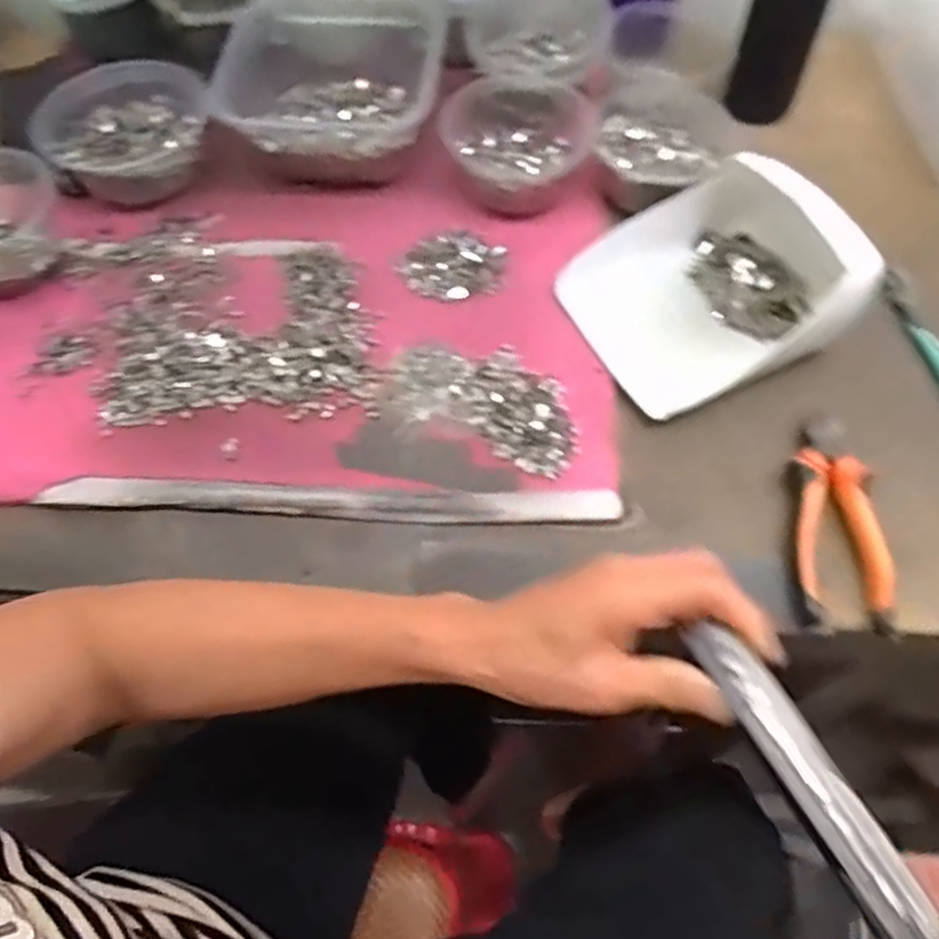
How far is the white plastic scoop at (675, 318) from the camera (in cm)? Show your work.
Edges: (600, 362), (843, 210)
True size parallel to the image plane ≈ 20.1 cm
Size in pixels = sqrt((843 - 600)^2 + (362 - 210)^2) = 287 px
Focal length ≈ 780 px
Distance = focal length * true size / size in pixels = 780 * 20.1 / 287 = 54.6 cm
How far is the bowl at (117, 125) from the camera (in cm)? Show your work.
Edges: (27, 131), (204, 131)
True size parallel to the image plane ≈ 14.8 cm
Size in pixels = 204 - 27 = 177 px
Distance = focal length * true size / size in pixels = 780 * 14.8 / 177 = 65.2 cm
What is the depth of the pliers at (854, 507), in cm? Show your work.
Edges: (819, 416), (826, 632)
True size parallel to the image plane ≈ 13.7 cm
Size in pixels = sqrt((826 - 819)^2 + (632 - 416)^2) = 216 px
Distance = focal length * true size / size in pixels = 780 * 13.7 / 216 = 49.5 cm
